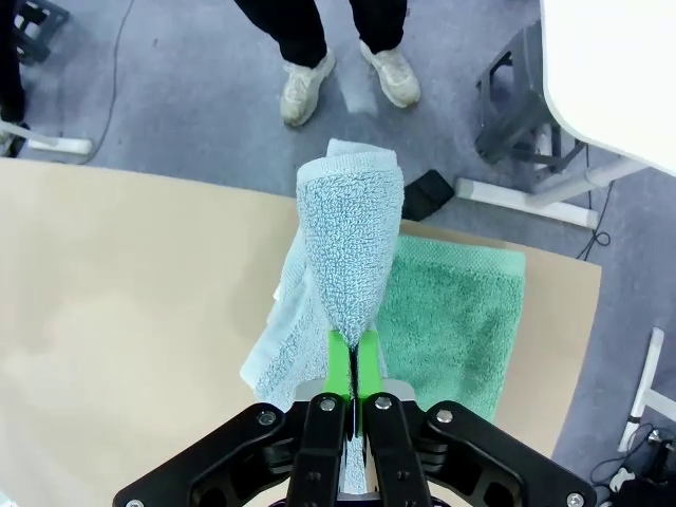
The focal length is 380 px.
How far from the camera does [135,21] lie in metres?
1.350

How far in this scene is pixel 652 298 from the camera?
1.102 metres

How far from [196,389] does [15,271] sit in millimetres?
318

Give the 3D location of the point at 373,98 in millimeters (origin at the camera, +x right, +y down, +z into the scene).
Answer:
(115, -553, 1214)

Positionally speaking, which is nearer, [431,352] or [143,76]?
[431,352]

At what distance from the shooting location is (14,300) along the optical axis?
1.258 feet

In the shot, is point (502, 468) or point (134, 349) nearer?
point (502, 468)

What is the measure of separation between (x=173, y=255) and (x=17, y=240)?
272 millimetres

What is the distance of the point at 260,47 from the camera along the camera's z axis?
126.8cm

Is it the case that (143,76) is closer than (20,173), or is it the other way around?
(20,173)

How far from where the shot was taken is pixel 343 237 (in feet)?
0.460

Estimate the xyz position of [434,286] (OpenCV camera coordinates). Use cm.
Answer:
(7.6, 2.0, 30.1)

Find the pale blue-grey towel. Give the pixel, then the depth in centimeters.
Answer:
(343, 233), 14.0 centimeters

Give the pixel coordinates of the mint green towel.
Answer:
[454,318]

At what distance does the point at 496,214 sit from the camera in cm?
118.0

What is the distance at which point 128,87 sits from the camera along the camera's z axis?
1336 millimetres

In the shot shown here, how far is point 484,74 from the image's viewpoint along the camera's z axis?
3.546 feet

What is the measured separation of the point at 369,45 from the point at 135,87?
0.990 m

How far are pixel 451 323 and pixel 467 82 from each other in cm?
116.2
